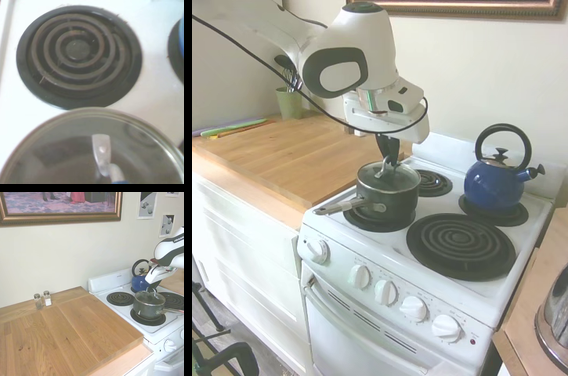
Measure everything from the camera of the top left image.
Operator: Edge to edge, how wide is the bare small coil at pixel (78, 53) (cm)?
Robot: ~14.6 centimeters
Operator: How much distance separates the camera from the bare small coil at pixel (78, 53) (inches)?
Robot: ~13.8 inches
